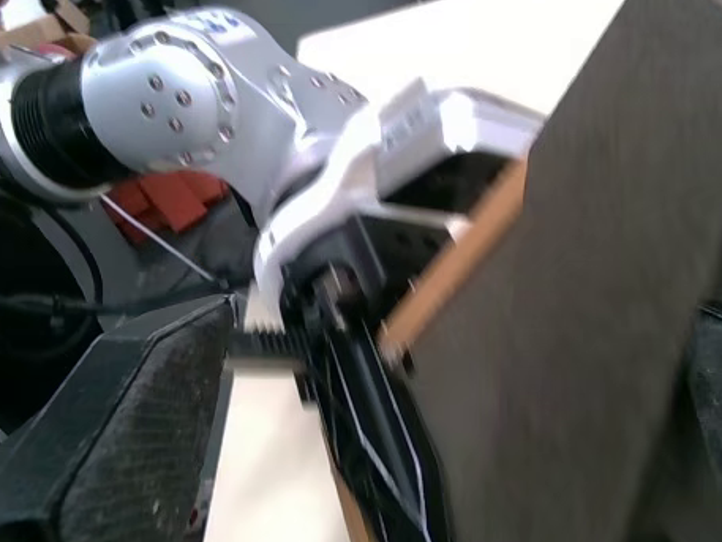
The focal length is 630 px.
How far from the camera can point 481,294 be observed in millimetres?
132

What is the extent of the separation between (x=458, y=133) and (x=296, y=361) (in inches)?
3.10

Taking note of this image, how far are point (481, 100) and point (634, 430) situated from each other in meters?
0.098

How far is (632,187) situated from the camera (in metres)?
0.095

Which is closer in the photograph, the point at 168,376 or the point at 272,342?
the point at 168,376

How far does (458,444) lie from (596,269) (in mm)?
51

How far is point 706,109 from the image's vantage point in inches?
3.37

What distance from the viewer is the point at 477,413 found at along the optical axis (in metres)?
0.127

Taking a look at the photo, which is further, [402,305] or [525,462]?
[402,305]

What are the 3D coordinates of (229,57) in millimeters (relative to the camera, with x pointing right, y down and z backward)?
(-48, -78, -230)

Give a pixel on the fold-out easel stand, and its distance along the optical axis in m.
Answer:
(591, 316), 0.101 m

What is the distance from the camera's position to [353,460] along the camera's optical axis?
15.1 centimetres

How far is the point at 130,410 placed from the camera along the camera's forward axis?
0.224 feet

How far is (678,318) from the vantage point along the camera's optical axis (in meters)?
0.087

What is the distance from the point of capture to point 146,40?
232 millimetres

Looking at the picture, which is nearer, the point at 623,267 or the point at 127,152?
the point at 623,267

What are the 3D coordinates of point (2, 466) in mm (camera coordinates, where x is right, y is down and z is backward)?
(-34, 19, -62)

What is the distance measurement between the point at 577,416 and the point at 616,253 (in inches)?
1.10
